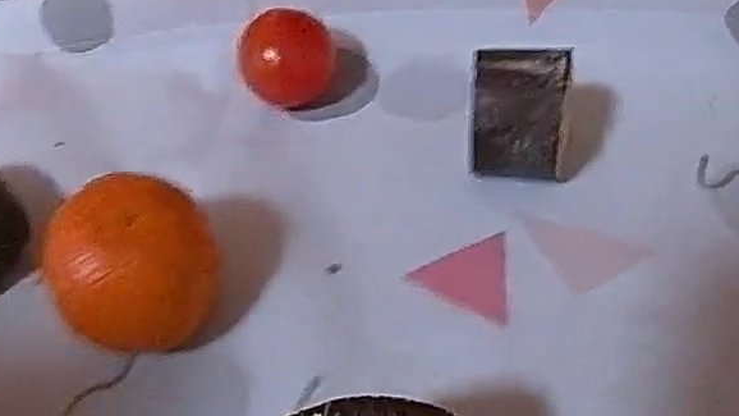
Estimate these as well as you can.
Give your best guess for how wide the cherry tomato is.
2.8 cm.
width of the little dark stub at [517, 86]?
2.2 cm.
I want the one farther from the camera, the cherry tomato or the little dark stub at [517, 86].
The cherry tomato.
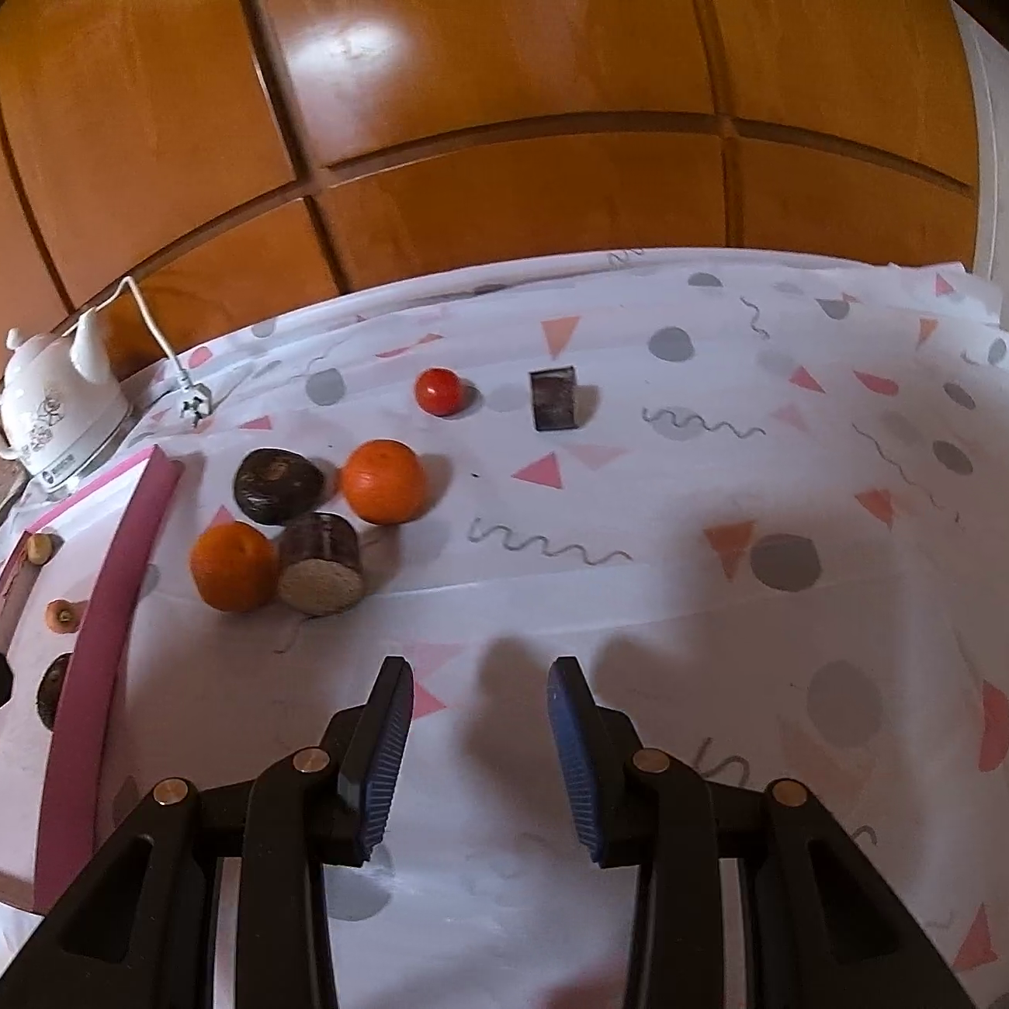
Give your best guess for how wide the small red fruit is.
2.9 cm.
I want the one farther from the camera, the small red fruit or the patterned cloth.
The small red fruit.
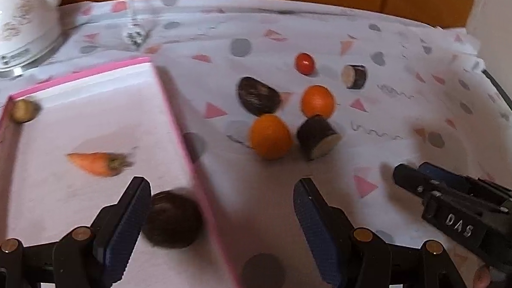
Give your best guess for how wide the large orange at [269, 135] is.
3.9 cm.
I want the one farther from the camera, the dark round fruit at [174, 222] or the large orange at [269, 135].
The large orange.
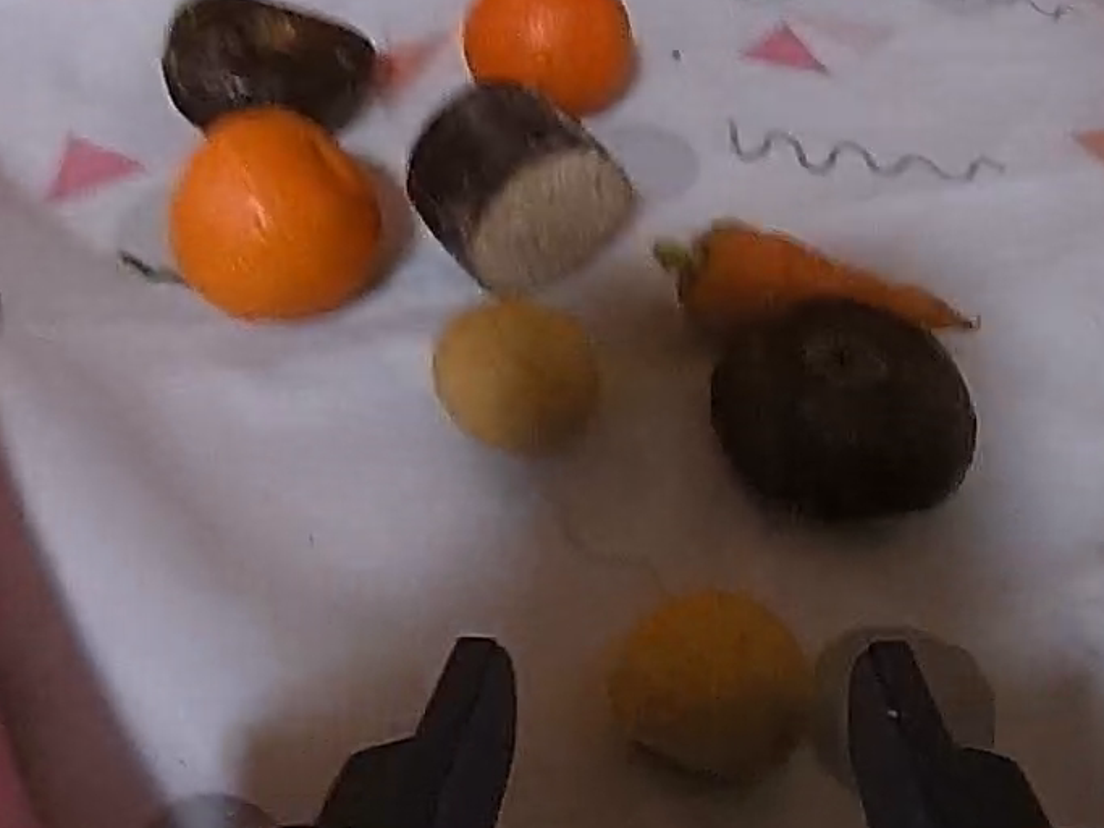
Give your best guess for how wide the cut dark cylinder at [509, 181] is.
4.1 cm.
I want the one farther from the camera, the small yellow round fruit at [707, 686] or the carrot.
The carrot.
